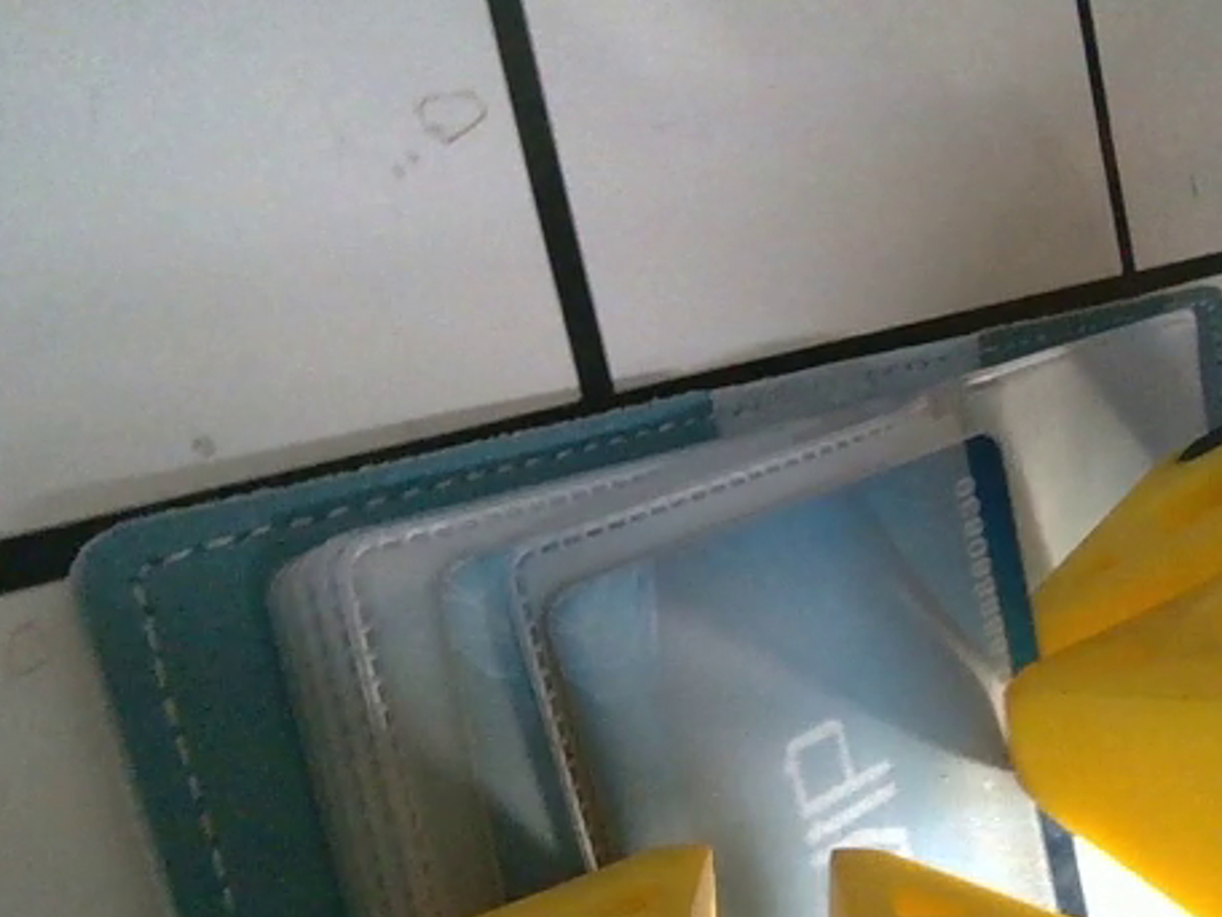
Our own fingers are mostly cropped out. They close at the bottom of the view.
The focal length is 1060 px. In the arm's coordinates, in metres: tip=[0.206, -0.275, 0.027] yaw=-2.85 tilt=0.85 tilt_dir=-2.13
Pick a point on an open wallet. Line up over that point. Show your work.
Open wallet: pixel (170, 698)
Spot straight below the gripper: (728, 885)
Error right in the picture ≈ -0.044 m
Error up in the picture ≈ 0.020 m
Picture right, in the arm's axes = (cos(yaw), sin(yaw)) = (cos(-2.85), sin(-2.85)) = (-0.958, -0.287)
Picture up, in the arm's axes = (-sin(yaw), cos(yaw)) = (0.287, -0.958)
Move = error right × picture right + error up × picture up = -0.044 × (-0.958, -0.287) + 0.020 × (0.287, -0.958) = (0.048, -0.007) m
Target = tip + move = (0.206, -0.275) + (0.048, -0.007) = (0.254, -0.282) m
Length of the move = √(0.048² + (-0.007)²) = 0.049 m
Lined up before moving (within 0.02 m)? 0.049 ≥ 0.02, so no
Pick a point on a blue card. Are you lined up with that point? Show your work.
Blue card: pixel (783, 709)
Spot straight below the gripper: (728, 885)
Error right in the picture ≈ 0.006 m
Error up in the picture ≈ 0.016 m
Picture right, in the arm's axes = (cos(yaw), sin(yaw)) = (cos(-2.85), sin(-2.85)) = (-0.958, -0.287)
Picture up, in the arm's axes = (-sin(yaw), cos(yaw)) = (0.287, -0.958)
Move = error right × picture right + error up × picture up = 0.006 × (-0.958, -0.287) + 0.016 × (0.287, -0.958) = (-0.001, -0.017) m
Target = tip + move = (0.206, -0.275) + (-0.001, -0.017) = (0.205, -0.292) m
Length of the move = √((-0.001)² + (-0.017)²) = 0.017 m
Lined up (within 0.02 m)? 0.017 < 0.02, so yes
